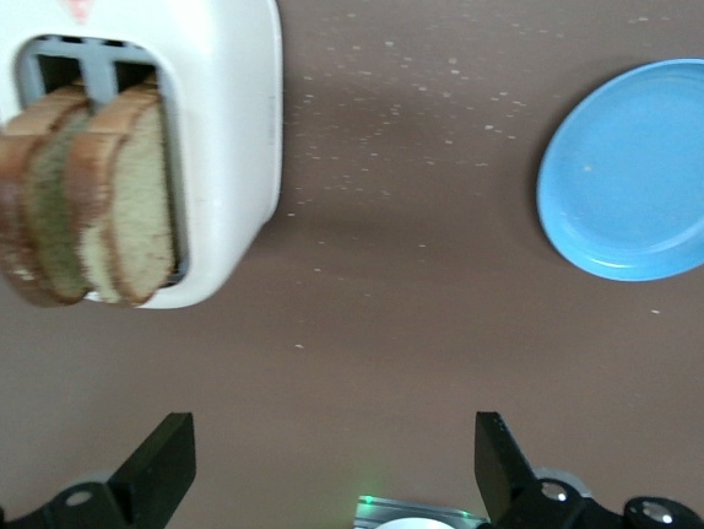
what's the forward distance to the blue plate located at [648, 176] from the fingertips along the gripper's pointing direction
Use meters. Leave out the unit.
0.27
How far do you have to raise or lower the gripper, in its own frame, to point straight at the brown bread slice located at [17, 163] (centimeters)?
9 up
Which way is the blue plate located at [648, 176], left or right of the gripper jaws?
right
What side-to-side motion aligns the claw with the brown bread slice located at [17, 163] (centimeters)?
15 left
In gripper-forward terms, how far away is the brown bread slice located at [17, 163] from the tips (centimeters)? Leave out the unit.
6
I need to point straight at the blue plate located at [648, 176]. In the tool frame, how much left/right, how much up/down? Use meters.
0.26 right; 0.10 up
